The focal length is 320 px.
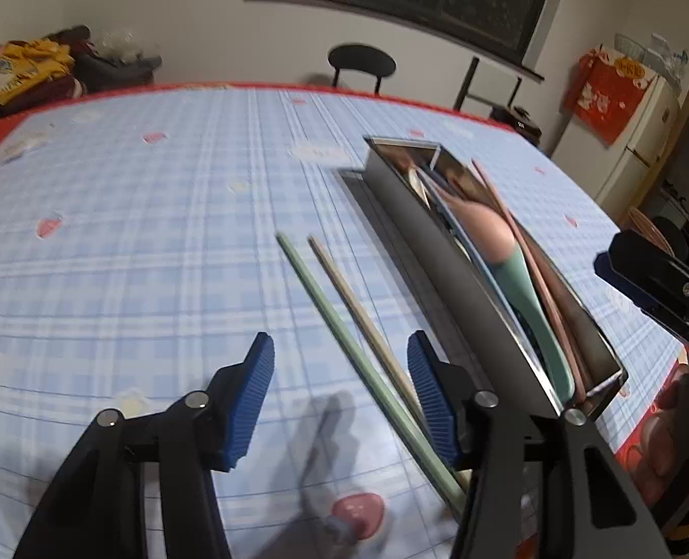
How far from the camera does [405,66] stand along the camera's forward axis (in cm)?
111.9

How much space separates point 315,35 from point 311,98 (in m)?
0.815

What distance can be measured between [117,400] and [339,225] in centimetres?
19.3

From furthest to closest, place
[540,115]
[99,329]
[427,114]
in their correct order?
1. [540,115]
2. [427,114]
3. [99,329]

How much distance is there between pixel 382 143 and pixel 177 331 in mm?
233

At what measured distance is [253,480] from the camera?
0.379 ft

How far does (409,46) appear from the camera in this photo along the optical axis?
1.047m

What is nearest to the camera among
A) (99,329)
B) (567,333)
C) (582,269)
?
(99,329)

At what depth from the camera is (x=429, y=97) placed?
1.273 meters

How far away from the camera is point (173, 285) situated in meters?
0.171

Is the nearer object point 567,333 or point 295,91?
point 567,333

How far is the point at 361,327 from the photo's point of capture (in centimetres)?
18.4

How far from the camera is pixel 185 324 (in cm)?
15.7

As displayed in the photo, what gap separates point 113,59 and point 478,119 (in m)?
1.030

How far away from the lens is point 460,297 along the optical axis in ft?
0.632

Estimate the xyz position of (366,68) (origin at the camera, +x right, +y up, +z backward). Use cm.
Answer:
(7.9, 74.2, -93.1)

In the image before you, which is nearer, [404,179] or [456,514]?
[456,514]

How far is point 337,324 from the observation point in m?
0.177

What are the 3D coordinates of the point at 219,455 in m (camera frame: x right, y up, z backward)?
(-0.030, -0.043, -0.063)

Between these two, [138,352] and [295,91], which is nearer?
[138,352]

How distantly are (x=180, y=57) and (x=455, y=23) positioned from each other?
1263 millimetres

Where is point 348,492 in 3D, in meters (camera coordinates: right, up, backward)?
(0.002, -0.098, -0.121)

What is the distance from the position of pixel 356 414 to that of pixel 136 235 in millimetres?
186
